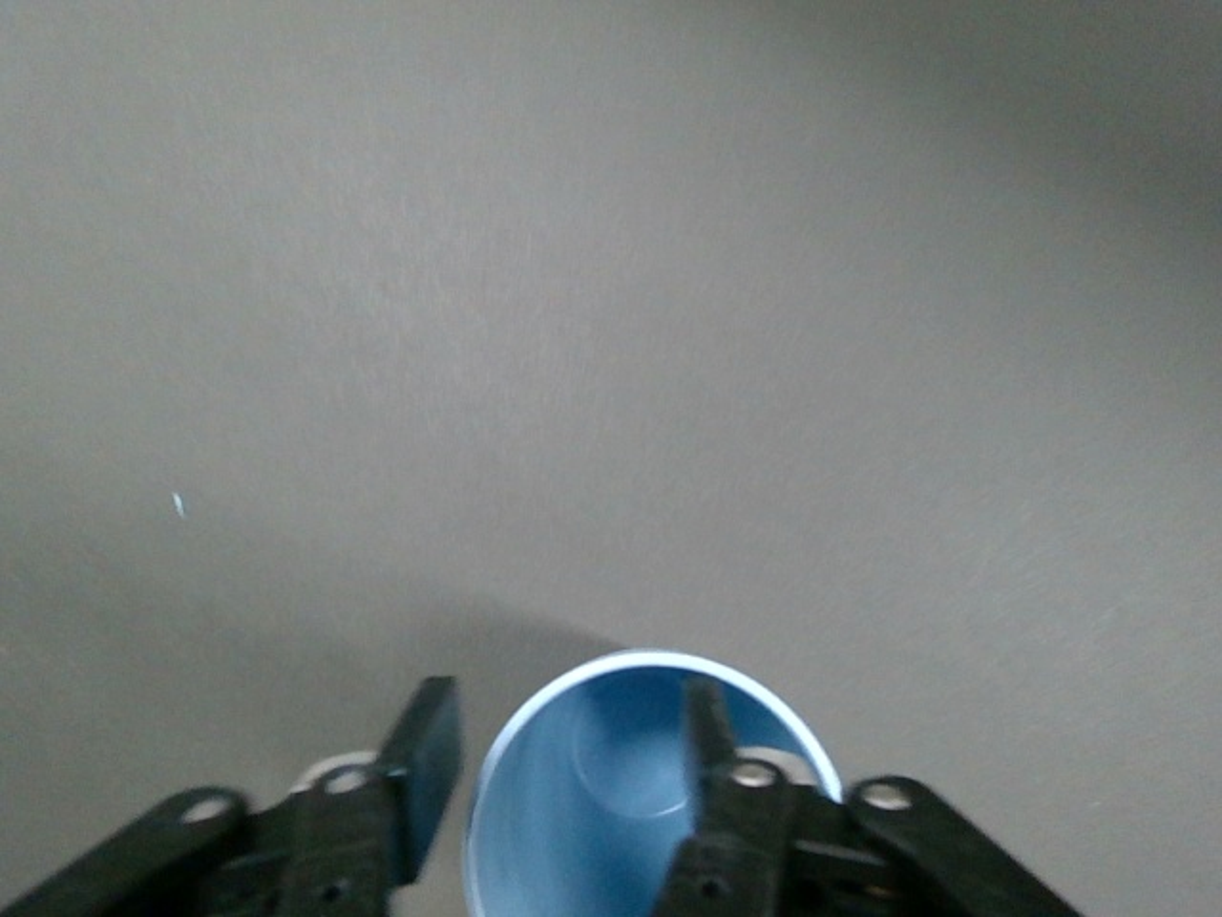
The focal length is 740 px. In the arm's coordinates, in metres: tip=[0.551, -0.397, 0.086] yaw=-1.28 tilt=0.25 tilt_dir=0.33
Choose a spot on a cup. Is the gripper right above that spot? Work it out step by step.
Cup: at (583, 801)
Where the gripper would land: (588, 697)
Offset right in the image: about -0.001 m
Offset up in the image: about -0.029 m
Image right, in the arm's axes = (cos(yaw), sin(yaw)) = (cos(-1.28), sin(-1.28)) = (0.287, -0.958)
Image up, in the arm's axes = (-sin(yaw), cos(yaw)) = (0.958, 0.287)
Move = offset right * image right + offset up * image up = -0.001 * (0.287, -0.958) + (-0.029) * (0.958, 0.287) = (-0.028, -0.007) m
Goal = tip + move = (0.551, -0.397) + (-0.028, -0.007) = (0.523, -0.404) m
Length of the move = sqrt((-0.028)^2 + (-0.007)^2) = 0.029 m
Lined up (within 0.02 m)? 0.029 >= 0.02, so no
